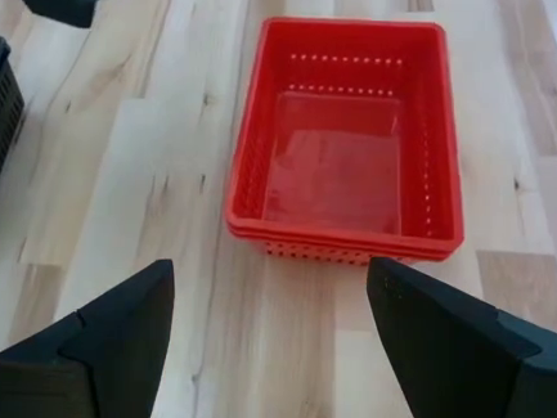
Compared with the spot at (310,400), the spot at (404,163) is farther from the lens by 56 mm.
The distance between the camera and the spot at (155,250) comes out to 277 mm.
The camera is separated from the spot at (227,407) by 235 mm.
